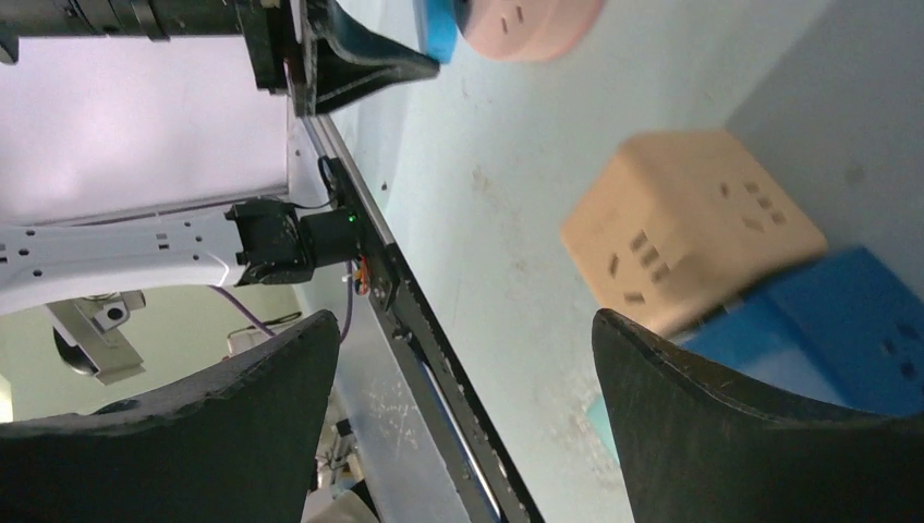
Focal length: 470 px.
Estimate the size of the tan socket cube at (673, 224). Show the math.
Physical size ≈ 7.1 cm
Endpoints: (582, 274), (768, 173)
Apparent size = √((768 - 582)² + (274 - 173)²) = 212 px
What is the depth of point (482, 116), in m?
0.318
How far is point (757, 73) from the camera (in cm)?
17.0
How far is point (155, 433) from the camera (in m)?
0.063
